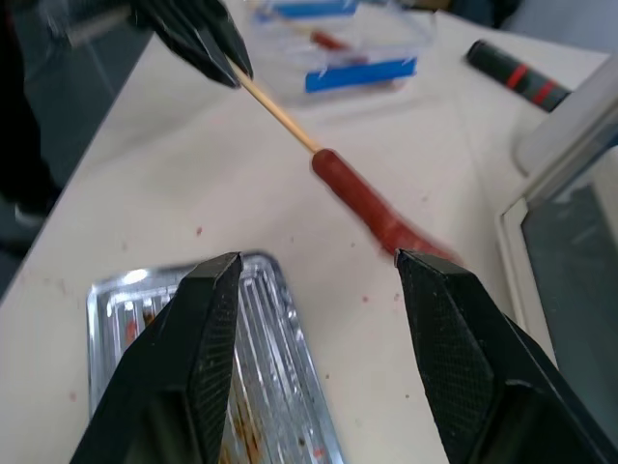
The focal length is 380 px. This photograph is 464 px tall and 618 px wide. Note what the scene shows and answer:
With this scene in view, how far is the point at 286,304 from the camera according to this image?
27.3 centimetres

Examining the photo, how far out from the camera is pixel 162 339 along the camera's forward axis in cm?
6.4

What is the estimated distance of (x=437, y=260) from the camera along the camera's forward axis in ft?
0.291

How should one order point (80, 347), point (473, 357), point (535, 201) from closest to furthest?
point (473, 357) → point (80, 347) → point (535, 201)

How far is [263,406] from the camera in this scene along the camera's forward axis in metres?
0.230

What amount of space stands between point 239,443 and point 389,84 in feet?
1.421

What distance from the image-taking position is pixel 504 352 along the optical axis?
0.061 meters

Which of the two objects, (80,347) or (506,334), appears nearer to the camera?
(506,334)

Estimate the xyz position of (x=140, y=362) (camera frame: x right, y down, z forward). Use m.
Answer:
(-0.026, 0.021, 0.061)

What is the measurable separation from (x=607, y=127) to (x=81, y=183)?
405 mm

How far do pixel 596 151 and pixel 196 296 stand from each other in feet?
1.052

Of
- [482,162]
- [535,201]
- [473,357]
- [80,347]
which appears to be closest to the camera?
[473,357]

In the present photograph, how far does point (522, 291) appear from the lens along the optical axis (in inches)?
10.85

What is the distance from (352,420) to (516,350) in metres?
0.203

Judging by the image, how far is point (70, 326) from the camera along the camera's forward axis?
9.72 inches

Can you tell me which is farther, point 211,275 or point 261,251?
point 261,251

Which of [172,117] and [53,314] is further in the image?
[172,117]

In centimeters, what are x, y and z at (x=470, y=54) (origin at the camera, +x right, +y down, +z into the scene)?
(24.8, -25.9, 55.2)

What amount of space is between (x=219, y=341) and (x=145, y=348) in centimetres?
1.5

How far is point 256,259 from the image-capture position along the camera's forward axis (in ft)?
0.957

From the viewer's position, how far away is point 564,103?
1.342 ft

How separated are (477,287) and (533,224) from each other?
10.96 inches

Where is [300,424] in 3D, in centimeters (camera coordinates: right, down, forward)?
(0.0, 11.6, 22.7)
